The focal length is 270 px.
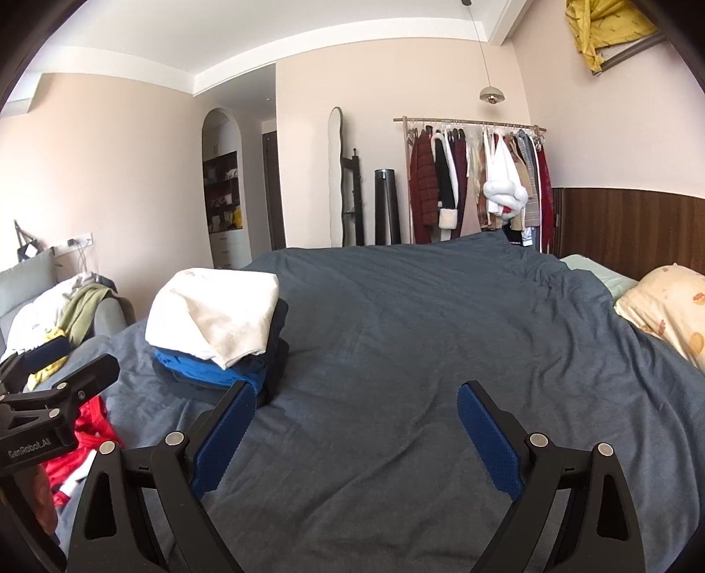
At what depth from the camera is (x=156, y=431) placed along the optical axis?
301 millimetres

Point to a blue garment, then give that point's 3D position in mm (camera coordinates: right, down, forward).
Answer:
[198, 368], at (-264, 106, 389)

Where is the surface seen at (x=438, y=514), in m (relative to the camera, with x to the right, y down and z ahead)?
(0.081, 0.209, 0.204)

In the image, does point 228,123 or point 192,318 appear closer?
point 192,318

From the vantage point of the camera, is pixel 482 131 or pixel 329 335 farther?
pixel 482 131

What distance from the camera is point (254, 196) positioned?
10.836ft

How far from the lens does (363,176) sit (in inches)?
73.42

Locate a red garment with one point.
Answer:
[84, 437]

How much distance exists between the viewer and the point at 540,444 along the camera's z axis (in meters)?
0.06

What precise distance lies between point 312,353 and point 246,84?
3.02 metres

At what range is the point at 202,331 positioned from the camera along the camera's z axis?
0.34m

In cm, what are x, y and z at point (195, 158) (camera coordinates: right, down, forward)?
(-166.0, -150.0, 213.0)

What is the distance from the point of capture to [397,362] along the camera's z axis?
492mm

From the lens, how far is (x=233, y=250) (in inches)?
137.54

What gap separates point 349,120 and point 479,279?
5.256 ft

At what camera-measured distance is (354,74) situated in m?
1.55

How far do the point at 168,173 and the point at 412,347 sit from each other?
2576mm

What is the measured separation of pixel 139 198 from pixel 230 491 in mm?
2363

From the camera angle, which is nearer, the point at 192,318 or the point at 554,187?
the point at 192,318
